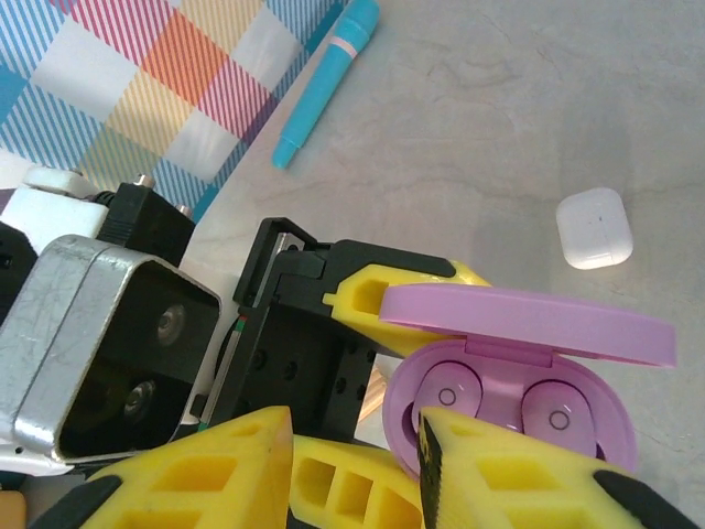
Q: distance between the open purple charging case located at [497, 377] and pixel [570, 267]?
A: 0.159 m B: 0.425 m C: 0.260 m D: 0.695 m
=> C
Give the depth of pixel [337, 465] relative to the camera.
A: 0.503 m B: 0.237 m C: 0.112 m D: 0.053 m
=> C
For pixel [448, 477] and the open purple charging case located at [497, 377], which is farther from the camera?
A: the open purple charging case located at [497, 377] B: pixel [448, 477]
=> A
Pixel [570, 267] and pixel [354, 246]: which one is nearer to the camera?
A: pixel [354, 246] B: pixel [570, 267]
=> A
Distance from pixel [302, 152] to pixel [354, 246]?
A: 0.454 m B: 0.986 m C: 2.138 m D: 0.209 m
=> A
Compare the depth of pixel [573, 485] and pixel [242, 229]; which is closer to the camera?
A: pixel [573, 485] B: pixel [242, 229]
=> A
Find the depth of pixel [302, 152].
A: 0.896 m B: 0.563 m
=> B
